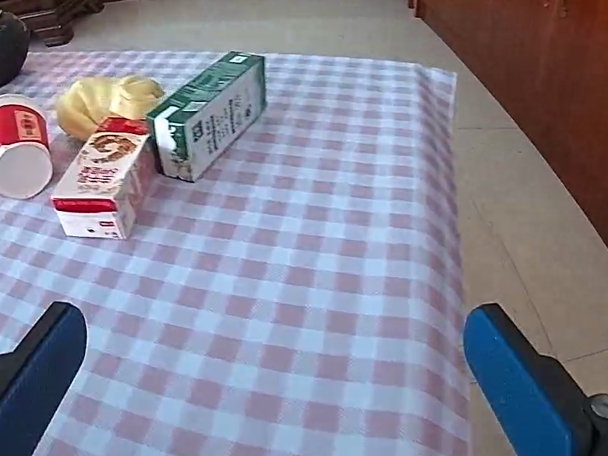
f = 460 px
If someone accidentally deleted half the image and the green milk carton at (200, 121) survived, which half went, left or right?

right

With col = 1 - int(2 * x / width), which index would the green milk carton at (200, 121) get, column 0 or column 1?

column 1

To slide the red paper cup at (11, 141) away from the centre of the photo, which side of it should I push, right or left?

right

